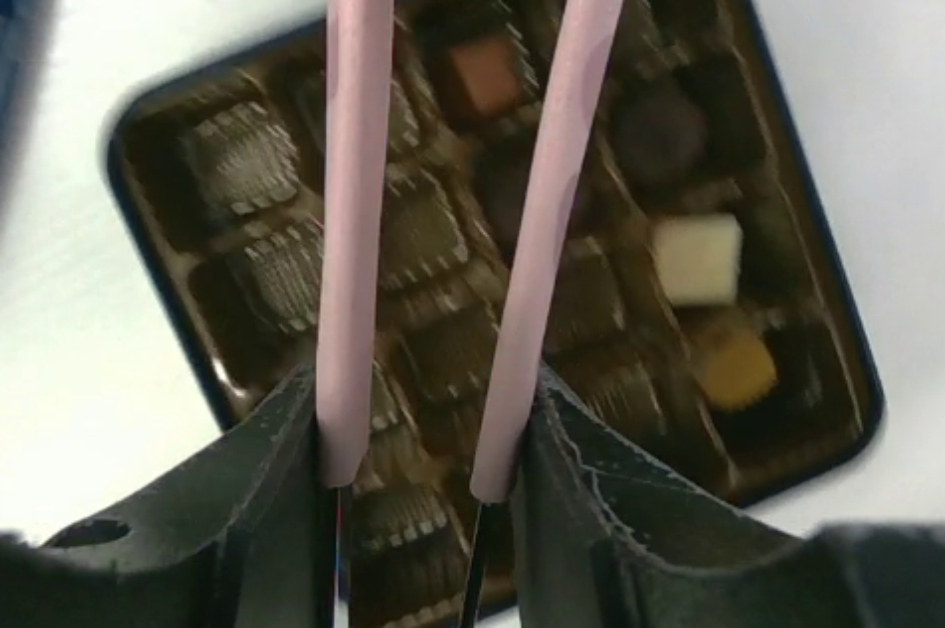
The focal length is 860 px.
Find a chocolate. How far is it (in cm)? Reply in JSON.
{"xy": [661, 134], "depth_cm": 26.0}
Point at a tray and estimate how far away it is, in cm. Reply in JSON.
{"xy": [215, 148], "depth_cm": 25.1}
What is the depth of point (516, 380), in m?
0.114
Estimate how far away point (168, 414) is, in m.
0.301
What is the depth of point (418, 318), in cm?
26.4
